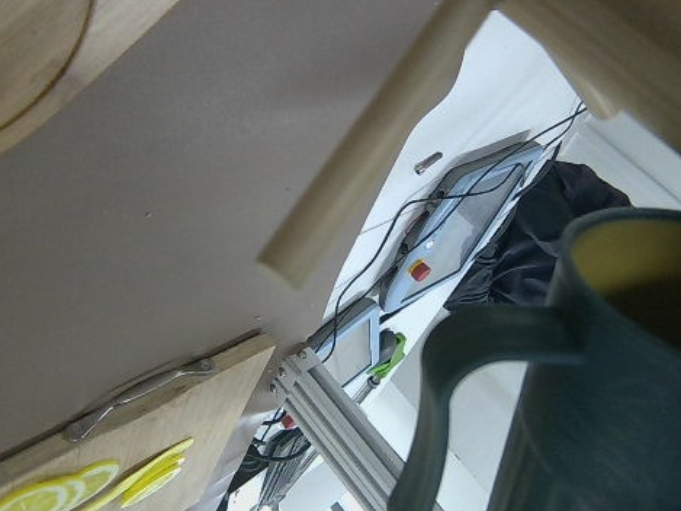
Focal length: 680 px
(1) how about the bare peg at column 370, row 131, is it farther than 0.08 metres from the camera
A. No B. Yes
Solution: B
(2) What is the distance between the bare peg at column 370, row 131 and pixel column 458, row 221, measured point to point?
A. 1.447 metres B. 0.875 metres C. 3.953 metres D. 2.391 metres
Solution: B
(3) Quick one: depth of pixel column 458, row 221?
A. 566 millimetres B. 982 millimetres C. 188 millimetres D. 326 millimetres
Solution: B
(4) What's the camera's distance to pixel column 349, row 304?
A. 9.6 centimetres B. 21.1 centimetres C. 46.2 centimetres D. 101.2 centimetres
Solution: D
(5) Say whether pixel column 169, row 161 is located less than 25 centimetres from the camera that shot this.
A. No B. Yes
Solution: A
